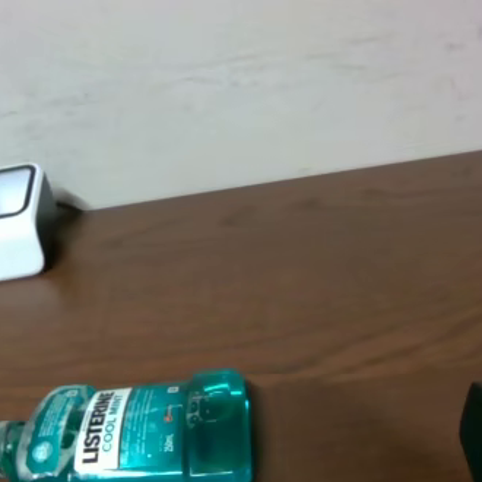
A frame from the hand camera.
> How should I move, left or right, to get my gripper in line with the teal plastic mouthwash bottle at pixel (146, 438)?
Left
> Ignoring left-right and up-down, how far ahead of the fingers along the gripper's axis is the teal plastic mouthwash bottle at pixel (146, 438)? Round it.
Roughly 12 cm
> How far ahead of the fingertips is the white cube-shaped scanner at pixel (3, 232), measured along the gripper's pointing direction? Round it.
Roughly 36 cm
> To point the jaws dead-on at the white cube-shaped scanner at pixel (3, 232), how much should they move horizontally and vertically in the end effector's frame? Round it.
Left 21 cm, then down 10 cm
